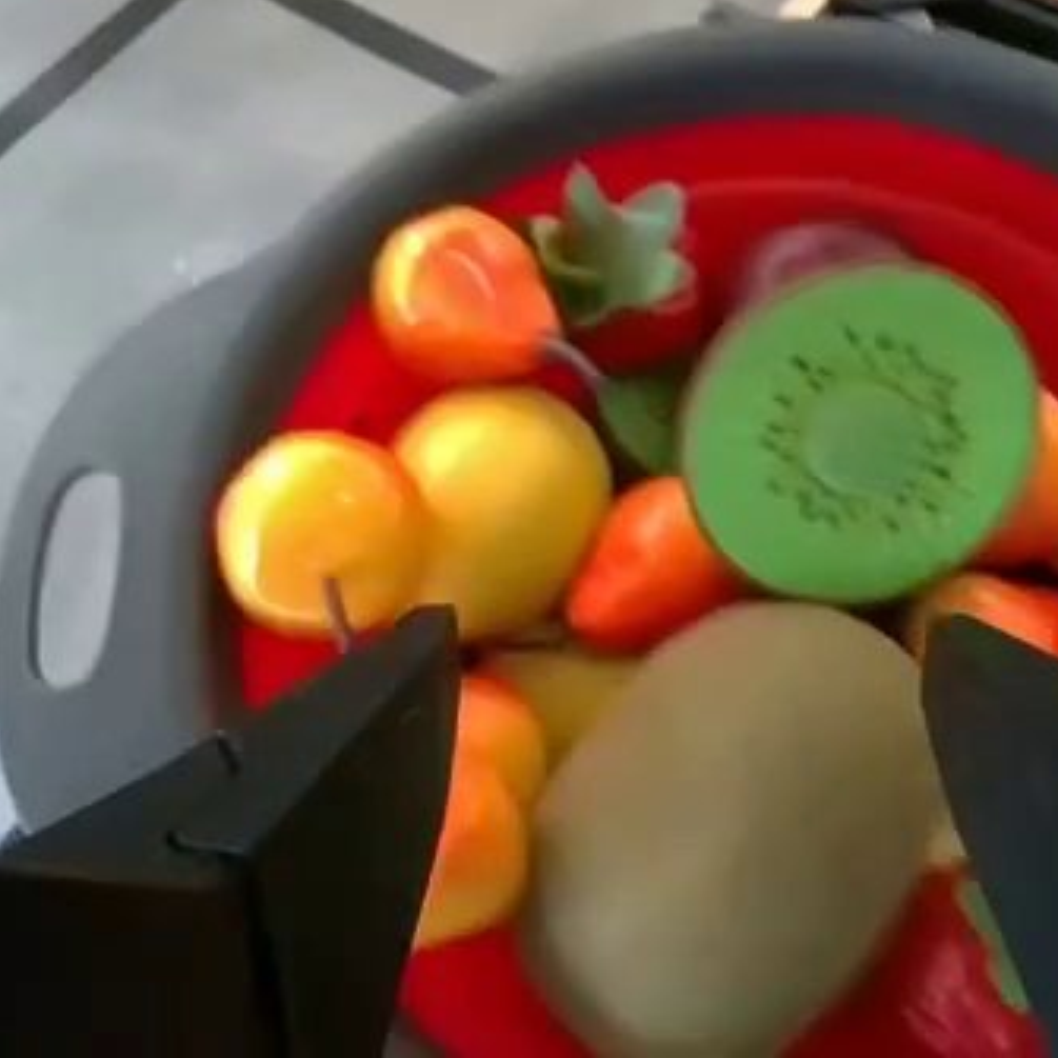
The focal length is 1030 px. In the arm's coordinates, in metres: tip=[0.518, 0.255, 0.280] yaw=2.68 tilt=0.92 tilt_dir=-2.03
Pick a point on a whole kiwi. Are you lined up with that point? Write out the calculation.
Whole kiwi: pixel (731, 791)
Going straight down, the gripper lands at: (684, 757)
Error right in the picture ≈ 0.005 m
Error up in the picture ≈ -0.004 m
Picture right, in the arm's axes = (cos(yaw), sin(yaw)) = (cos(2.68), sin(2.68)) = (-0.895, 0.445)
Picture up, in the arm's axes = (-sin(yaw), cos(yaw)) = (-0.445, -0.895)
Move = error right × picture right + error up × picture up = 0.005 × (-0.895, 0.445) + (-0.004) × (-0.445, -0.895) = (-0.003, 0.006) m
New position = tip + move = (0.518, 0.255) + (-0.003, 0.006) = (0.515, 0.261) m
Length of the move = √((-0.003)² + 0.006²) = 0.007 m
Lined up (within 0.02 m)? 0.007 < 0.02, so yes
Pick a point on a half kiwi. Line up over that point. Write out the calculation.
Half kiwi: pixel (857, 437)
Going straight down, the gripper lands at: (684, 757)
Error right in the picture ≈ 0.025 m
Error up in the picture ≈ 0.042 m
Picture right, in the arm's axes = (cos(yaw), sin(yaw)) = (cos(2.68), sin(2.68)) = (-0.895, 0.445)
Picture up, in the arm's axes = (-sin(yaw), cos(yaw)) = (-0.445, -0.895)
Move = error right × picture right + error up × picture up = 0.025 × (-0.895, 0.445) + 0.042 × (-0.445, -0.895) = (-0.041, -0.026) m
New position = tip + move = (0.518, 0.255) + (-0.041, -0.026) = (0.477, 0.229) m
Length of the move = √((-0.041)² + (-0.026)²) = 0.049 m
Already lined up (within 0.02 m)? 0.049 ≥ 0.02, so no
